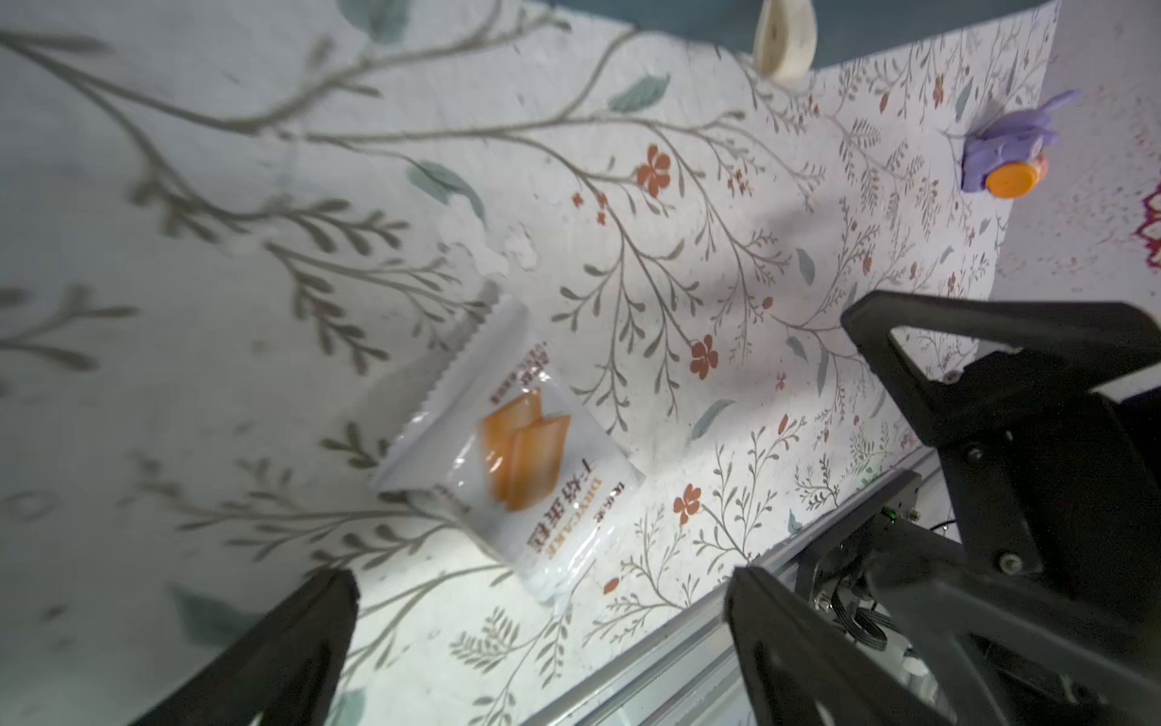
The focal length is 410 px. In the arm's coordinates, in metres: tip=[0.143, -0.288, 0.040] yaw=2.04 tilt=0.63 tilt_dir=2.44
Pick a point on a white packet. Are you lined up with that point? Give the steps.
White packet: at (502, 444)
Spot straight below the gripper: (493, 519)
Error right in the image ≈ 0.003 m
Error up in the image ≈ 0.022 m
Image right, in the arm's axes = (cos(yaw), sin(yaw)) = (cos(2.04), sin(2.04)) = (-0.452, 0.892)
Image up, in the arm's axes = (-sin(yaw), cos(yaw)) = (-0.892, -0.452)
Move = error right × image right + error up × image up = 0.003 × (-0.452, 0.892) + 0.022 × (-0.892, -0.452) = (-0.021, -0.007) m
Target = tip + move = (0.143, -0.288) + (-0.021, -0.007) = (0.122, -0.295) m
Distance to move = √((-0.021)² + (-0.007)²) = 0.022 m
Lined up (within 0.02 m)? 0.022 ≥ 0.02, so no
